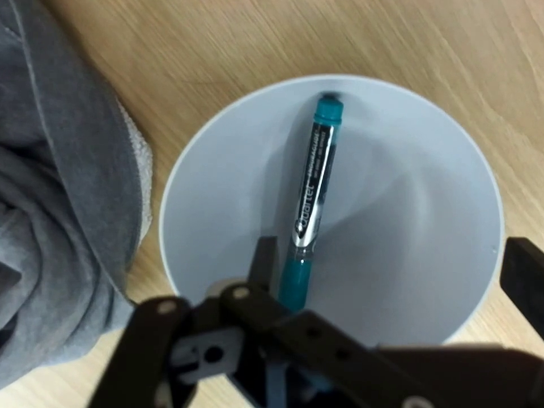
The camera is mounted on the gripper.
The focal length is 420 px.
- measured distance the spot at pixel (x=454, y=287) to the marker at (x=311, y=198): 0.10 meters
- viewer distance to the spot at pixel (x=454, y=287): 0.23 meters
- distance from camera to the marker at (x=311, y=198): 0.23 meters
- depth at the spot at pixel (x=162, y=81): 0.25 meters
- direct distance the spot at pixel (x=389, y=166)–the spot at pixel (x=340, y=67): 0.07 meters
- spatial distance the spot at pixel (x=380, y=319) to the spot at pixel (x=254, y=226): 0.10 meters
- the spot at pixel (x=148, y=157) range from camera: 0.25 meters
